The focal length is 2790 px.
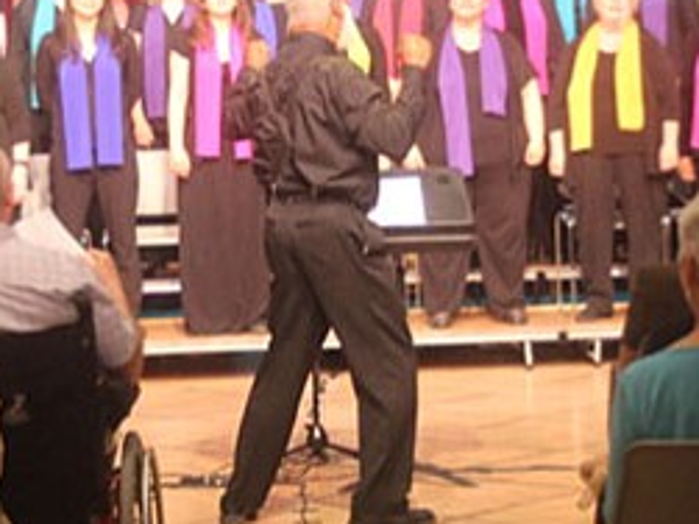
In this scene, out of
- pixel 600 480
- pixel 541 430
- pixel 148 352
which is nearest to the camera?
pixel 600 480

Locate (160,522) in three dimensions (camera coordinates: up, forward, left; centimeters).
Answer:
(-62, 664, 45)

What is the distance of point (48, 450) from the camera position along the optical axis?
608 centimetres

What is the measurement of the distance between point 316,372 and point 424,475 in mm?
598

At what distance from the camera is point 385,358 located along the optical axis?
8539 mm

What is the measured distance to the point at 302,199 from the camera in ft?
28.2

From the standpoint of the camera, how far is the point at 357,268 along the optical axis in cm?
852

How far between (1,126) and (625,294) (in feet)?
11.9

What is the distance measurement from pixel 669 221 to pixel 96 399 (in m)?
8.12

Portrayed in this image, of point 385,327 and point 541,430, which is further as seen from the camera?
point 541,430

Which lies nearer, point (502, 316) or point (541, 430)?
point (541, 430)

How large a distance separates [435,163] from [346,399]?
2155 mm

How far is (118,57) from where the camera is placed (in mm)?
13667

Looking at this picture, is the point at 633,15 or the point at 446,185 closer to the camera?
the point at 446,185

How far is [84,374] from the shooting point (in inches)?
241

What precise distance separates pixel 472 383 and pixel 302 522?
3707 mm

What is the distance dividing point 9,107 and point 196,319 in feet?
4.58

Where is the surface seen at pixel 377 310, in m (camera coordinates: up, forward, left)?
(-0.15, 8.54, -0.09)

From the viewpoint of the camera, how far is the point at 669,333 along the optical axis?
18.7 ft

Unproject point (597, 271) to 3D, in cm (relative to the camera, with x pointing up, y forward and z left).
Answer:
(-5, 1355, -120)

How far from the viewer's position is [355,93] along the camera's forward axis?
8.46 metres

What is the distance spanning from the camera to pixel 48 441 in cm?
608

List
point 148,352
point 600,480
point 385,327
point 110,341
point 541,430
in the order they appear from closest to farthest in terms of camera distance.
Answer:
point 600,480, point 110,341, point 385,327, point 541,430, point 148,352
